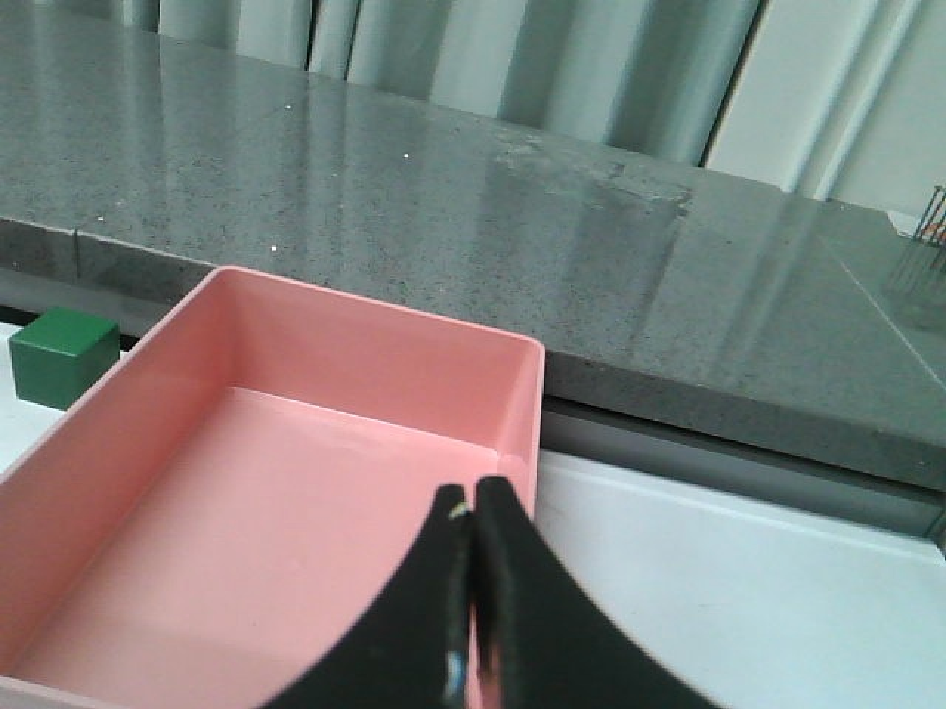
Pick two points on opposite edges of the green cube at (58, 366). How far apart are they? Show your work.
Actual size: about 6.7 cm
Edge pixels: (50, 404), (72, 311)
Size in pixels = sqrt((72 - 50)^2 + (404 - 311)^2) = 96 px
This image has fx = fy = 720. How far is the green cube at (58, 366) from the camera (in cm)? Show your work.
Distance = focal length * actual size / size in pixels = 720 * 6.7 / 96 = 50.2 cm
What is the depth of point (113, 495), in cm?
41.6
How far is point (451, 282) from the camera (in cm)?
59.5
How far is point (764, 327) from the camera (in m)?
0.648
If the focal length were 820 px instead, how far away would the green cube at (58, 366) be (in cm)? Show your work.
Distance = focal length * actual size / size in pixels = 820 * 6.7 / 96 = 57.2 cm
